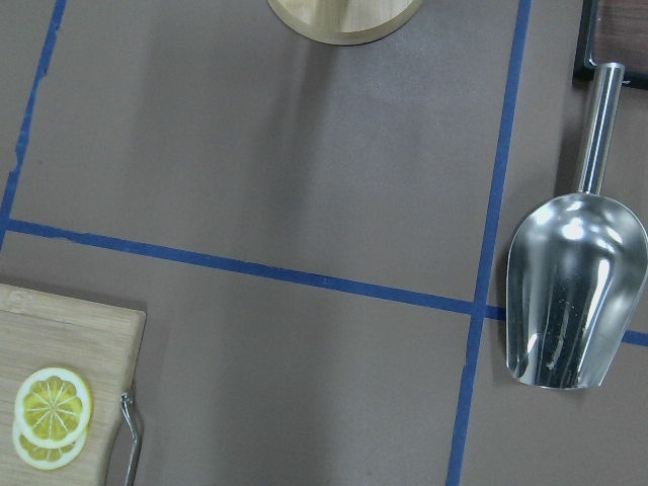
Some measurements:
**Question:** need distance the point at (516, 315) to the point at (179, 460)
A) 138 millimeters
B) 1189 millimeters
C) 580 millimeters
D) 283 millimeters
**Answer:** D) 283 millimeters

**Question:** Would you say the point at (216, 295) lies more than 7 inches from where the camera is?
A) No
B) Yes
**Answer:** B) Yes

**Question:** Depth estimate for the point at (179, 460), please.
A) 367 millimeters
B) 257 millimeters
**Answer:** A) 367 millimeters

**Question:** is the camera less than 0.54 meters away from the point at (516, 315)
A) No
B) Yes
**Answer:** B) Yes

